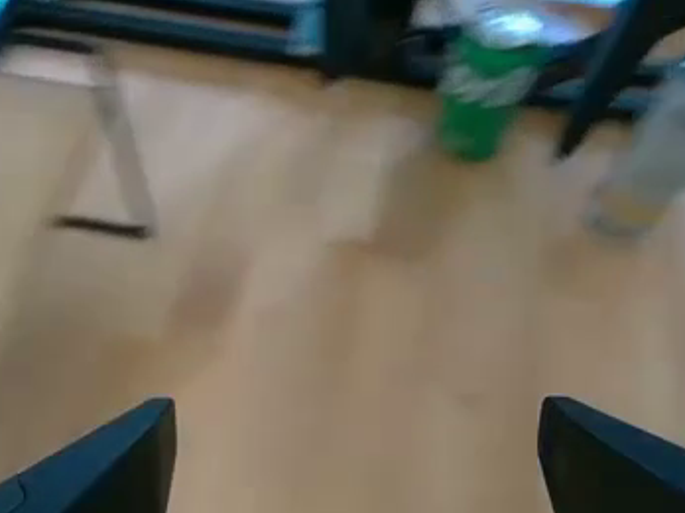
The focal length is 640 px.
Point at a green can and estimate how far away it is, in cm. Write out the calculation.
Location: (497, 54)
Edges: (449, 150), (519, 11)
Apparent span = √((519 - 449)² + (150 - 11)²) = 156 px
Real span ≈ 11.8 cm
Depth = focal length × real span / apparent span = 640 × 11.8 / 156 = 48.4 cm
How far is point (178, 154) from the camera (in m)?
0.566
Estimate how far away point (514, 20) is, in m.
0.478
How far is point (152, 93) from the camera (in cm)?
60.3
